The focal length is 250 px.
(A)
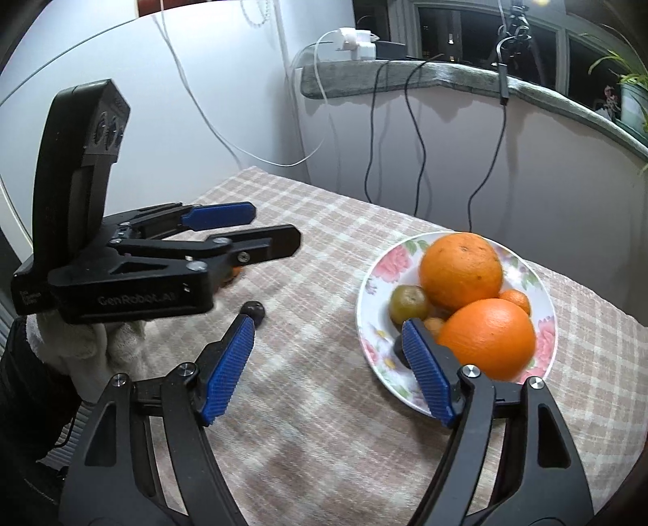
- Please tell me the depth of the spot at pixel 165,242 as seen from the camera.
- 100 millimeters
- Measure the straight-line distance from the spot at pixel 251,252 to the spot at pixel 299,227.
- 196 millimeters
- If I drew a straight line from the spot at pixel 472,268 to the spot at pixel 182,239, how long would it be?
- 377 millimeters
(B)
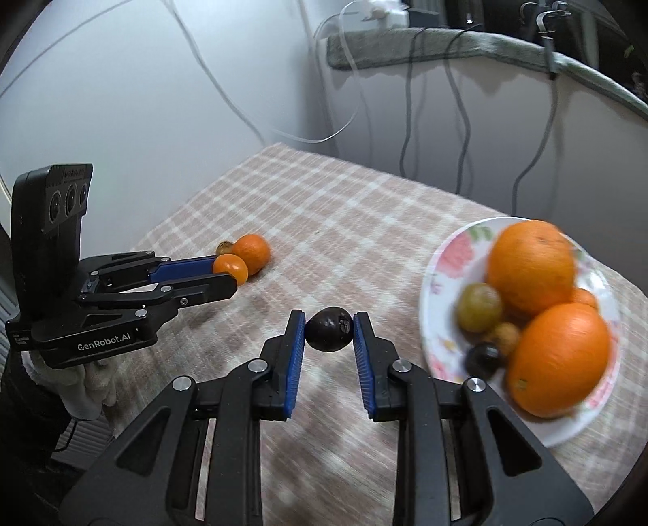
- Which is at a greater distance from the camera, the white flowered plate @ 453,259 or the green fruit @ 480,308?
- The white flowered plate
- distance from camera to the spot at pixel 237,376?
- 71 millimeters
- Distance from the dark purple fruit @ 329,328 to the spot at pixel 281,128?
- 465 millimeters
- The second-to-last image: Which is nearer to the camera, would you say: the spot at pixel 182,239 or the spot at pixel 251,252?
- The spot at pixel 251,252
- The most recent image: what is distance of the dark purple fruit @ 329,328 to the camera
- 110 millimeters
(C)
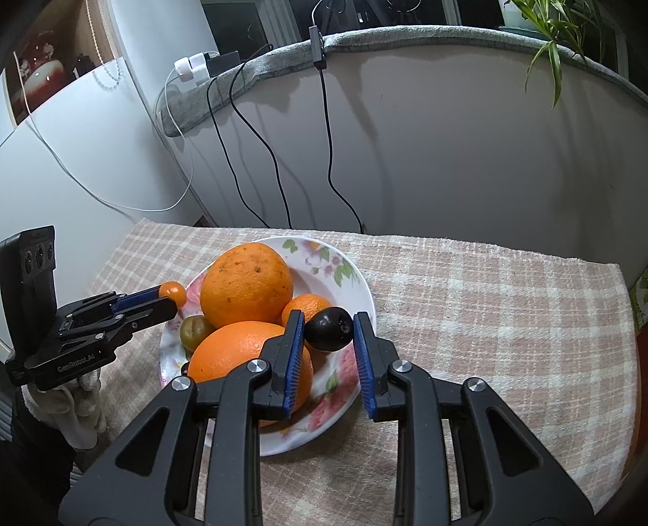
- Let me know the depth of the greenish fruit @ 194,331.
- 165 millimeters
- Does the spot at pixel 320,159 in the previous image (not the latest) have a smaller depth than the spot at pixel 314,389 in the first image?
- No
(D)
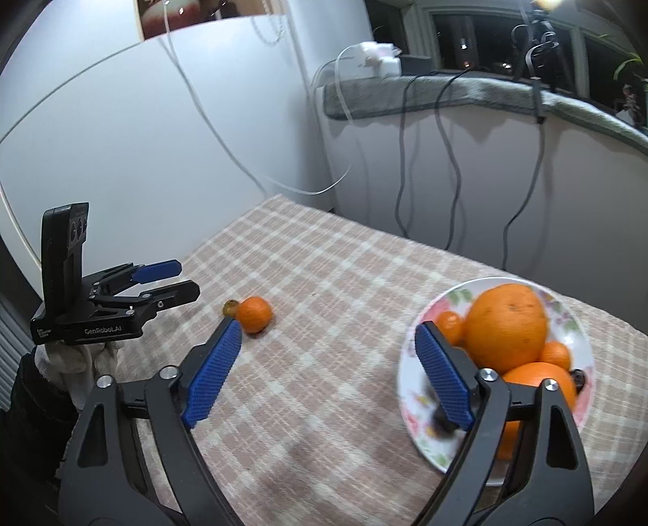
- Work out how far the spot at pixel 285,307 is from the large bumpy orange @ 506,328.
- 217 millimeters
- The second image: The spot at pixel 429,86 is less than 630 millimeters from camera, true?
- Yes
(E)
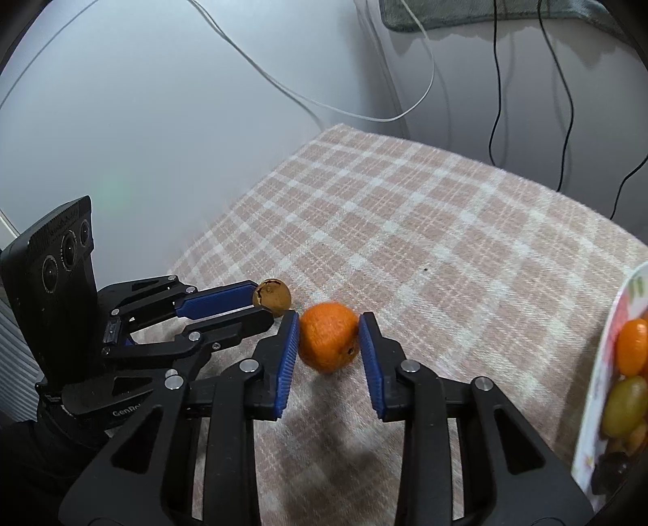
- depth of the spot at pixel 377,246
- 186 millimeters
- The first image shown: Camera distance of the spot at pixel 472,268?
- 158 millimeters
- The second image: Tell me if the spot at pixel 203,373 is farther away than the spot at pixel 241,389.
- Yes
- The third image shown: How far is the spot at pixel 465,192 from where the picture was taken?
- 339 millimeters
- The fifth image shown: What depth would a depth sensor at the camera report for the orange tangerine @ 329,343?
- 115 millimeters
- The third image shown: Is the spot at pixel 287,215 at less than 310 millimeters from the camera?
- No
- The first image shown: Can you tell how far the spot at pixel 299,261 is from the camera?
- 274 millimeters
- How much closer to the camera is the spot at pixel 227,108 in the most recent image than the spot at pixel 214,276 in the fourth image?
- 79 millimeters
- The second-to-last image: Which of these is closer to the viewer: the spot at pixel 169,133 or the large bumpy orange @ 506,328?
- The large bumpy orange @ 506,328
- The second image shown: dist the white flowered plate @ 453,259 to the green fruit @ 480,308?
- 48 millimeters
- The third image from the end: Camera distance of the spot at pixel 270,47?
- 302 millimeters
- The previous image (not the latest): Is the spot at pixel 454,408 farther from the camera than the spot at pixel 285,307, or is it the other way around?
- The spot at pixel 285,307
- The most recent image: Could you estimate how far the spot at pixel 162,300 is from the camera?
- 141 millimeters
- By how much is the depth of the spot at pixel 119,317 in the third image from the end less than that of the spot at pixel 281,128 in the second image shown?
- 330 millimeters
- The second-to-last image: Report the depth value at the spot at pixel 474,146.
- 324 millimeters
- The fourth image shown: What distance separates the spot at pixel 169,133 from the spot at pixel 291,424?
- 428 millimeters
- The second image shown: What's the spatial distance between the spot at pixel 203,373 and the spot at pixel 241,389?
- 135 millimeters
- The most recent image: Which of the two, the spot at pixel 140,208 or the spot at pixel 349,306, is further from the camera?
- The spot at pixel 140,208
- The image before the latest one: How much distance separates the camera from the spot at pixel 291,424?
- 168 millimeters
